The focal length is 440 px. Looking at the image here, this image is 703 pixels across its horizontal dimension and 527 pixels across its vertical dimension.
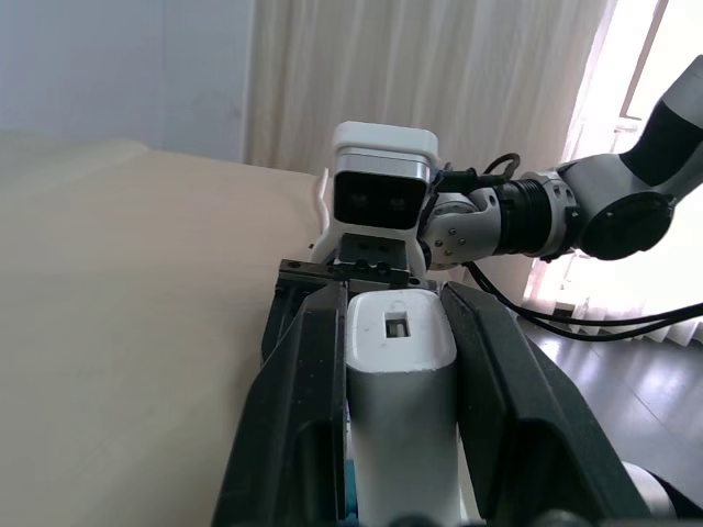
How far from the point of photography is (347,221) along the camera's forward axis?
0.668 feet

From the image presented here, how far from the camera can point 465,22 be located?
1182mm

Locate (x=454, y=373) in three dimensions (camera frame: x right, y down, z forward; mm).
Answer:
(19, 20, 78)

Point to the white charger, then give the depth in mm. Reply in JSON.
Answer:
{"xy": [401, 378], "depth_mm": 76}

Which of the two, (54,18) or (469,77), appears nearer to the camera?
(54,18)

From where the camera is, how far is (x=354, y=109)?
132.5 centimetres

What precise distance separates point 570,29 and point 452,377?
1.40 metres

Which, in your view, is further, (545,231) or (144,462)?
(545,231)

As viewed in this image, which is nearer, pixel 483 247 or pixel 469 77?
pixel 483 247

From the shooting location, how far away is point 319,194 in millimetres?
558

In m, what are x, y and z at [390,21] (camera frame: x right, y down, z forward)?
(0.109, -0.687, 1.209)

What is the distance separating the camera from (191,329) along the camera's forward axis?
0.25 m

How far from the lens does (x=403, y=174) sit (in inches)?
6.92

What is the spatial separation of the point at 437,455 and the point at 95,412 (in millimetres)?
162

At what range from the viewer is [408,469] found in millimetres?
85

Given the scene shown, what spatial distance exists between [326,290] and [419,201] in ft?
0.34

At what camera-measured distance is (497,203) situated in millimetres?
291

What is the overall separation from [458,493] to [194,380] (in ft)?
0.51
